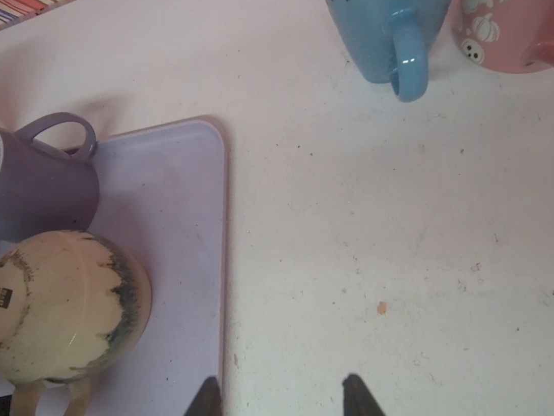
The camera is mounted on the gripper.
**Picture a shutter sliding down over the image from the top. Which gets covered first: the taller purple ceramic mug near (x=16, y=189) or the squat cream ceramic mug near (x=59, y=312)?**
The taller purple ceramic mug

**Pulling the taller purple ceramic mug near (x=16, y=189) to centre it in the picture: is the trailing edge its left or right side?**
Left

